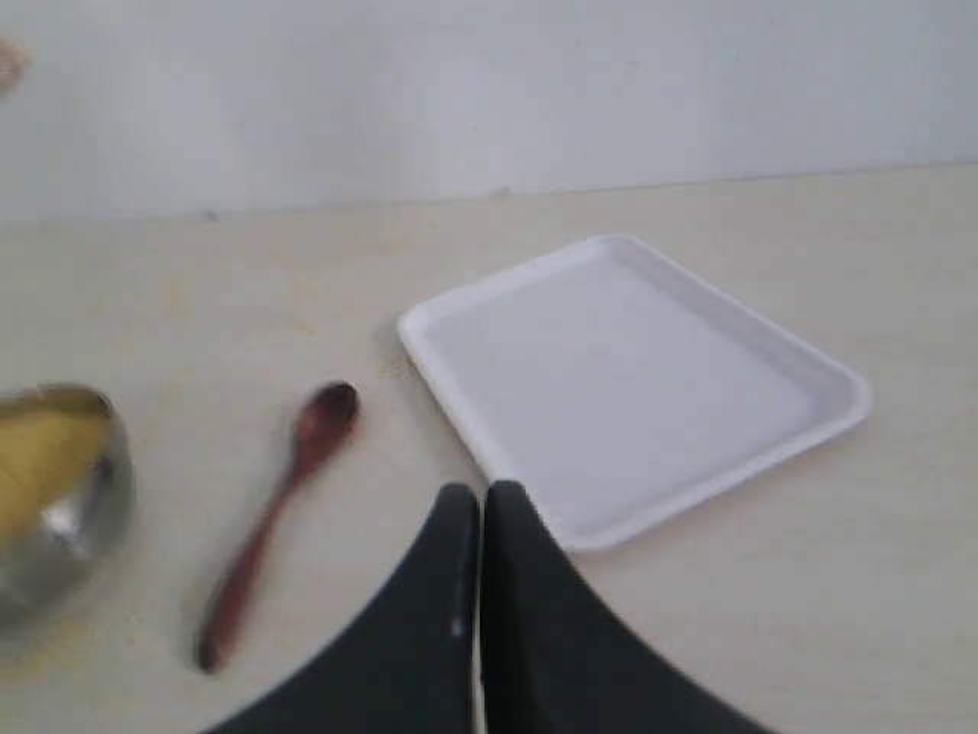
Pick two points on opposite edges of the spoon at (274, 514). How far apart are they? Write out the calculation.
Real size: about 18.0 cm
Opposite edges: (195, 661), (346, 383)
Size in pixels = sqrt((346 - 195)^2 + (661 - 383)^2) = 316 px
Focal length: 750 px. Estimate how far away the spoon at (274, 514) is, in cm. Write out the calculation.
Depth = focal length * real size / size in pixels = 750 * 18.0 / 316 = 42.7 cm
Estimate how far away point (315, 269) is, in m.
0.664
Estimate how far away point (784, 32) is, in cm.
56.9
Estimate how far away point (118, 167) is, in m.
0.798
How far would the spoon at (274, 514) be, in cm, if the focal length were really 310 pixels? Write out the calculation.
Depth = focal length * real size / size in pixels = 310 * 18.0 / 316 = 17.7 cm
